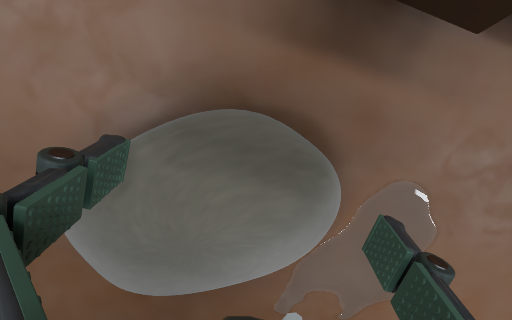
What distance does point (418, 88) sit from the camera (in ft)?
0.748

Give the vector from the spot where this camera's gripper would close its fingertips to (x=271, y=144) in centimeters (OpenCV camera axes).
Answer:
(1.1, -3.0, 2.3)

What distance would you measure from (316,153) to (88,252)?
0.616ft

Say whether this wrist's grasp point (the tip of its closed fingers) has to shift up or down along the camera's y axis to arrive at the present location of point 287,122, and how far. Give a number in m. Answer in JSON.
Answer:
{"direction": "up", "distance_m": 0.049}

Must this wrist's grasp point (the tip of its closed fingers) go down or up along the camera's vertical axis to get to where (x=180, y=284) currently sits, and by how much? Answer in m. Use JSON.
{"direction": "down", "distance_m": 0.077}

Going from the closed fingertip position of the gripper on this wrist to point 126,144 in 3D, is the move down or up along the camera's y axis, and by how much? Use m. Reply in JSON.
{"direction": "up", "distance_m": 0.028}

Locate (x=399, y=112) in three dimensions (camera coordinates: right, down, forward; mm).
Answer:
(107, -35, 234)

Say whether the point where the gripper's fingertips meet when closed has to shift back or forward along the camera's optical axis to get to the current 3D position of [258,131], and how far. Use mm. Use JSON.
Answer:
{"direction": "forward", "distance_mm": 23}

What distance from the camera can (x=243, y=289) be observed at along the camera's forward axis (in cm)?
29.3

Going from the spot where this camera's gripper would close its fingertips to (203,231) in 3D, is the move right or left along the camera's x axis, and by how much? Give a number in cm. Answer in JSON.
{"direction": "left", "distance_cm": 3.3}

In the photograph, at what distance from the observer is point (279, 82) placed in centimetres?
22.8

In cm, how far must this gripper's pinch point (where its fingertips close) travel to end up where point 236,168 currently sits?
2.9

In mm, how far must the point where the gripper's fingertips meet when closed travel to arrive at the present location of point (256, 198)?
27

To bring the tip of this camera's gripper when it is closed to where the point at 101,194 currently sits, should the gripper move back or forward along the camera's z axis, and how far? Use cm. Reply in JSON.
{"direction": "back", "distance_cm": 2.6}

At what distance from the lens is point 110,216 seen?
21.5 cm

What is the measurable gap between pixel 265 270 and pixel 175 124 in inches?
5.39

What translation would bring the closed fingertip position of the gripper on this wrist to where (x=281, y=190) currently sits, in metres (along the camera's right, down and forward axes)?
(0.018, -0.001, 0.027)

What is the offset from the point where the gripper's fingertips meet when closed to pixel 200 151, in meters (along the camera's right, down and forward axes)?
(-0.033, -0.026, 0.024)

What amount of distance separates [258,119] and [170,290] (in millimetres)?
160

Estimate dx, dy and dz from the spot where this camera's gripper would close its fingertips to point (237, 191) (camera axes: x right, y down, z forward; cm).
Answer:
(-1.0, -0.1, 2.6)
